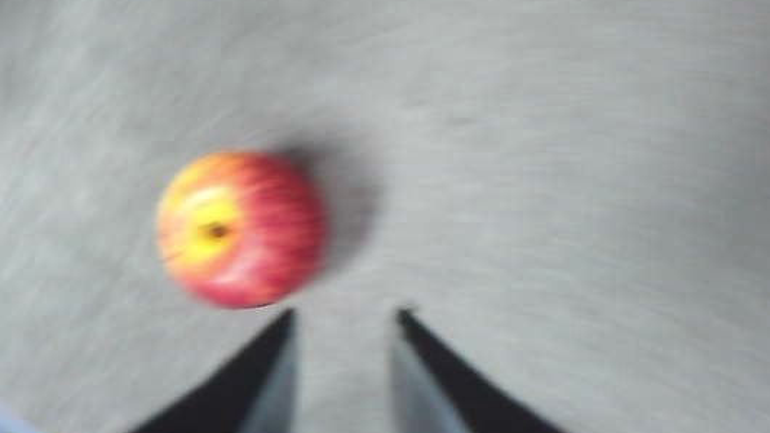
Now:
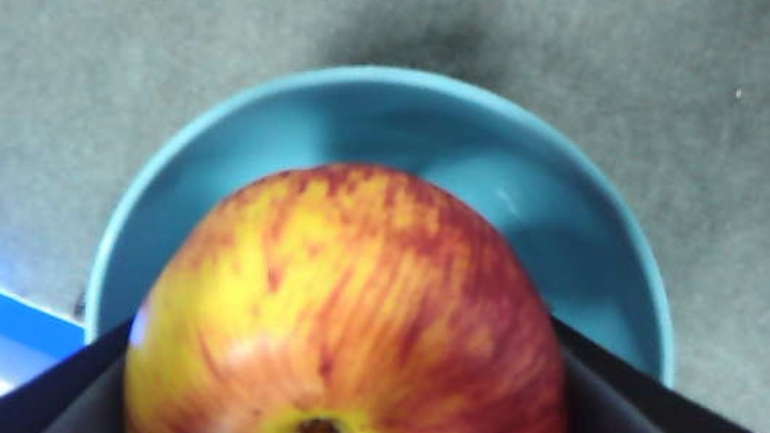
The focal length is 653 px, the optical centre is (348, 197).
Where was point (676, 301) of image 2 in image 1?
out of view
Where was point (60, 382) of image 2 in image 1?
on the gripper
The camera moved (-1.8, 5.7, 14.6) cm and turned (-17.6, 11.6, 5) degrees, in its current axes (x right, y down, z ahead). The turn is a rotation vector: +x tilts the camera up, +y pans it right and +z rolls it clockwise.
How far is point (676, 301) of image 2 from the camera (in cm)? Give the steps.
Match in image 1: out of view, so can't triangulate
Estimated depth ≈ 18.1 cm
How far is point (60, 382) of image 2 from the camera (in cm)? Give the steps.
Match in image 1: it moves with the camera, so can't triangulate
Estimated depth ≈ 9.5 cm
